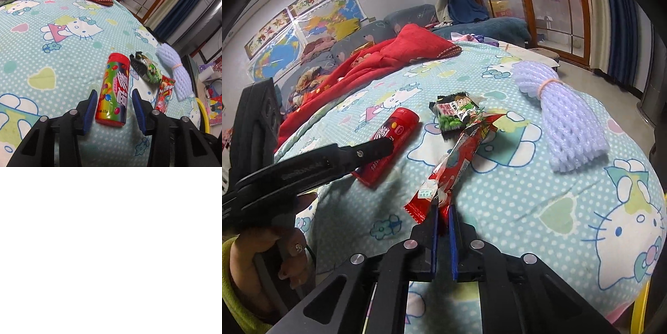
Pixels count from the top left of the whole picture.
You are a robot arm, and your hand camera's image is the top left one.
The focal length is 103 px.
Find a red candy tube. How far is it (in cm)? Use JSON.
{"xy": [113, 89], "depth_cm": 10.8}
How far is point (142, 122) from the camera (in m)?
0.075
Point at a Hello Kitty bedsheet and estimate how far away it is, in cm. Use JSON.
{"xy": [38, 45], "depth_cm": 11.7}
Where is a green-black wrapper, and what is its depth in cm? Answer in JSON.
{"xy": [147, 67], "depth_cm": 16.4}
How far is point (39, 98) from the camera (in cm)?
8.5
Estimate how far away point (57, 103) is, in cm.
9.3
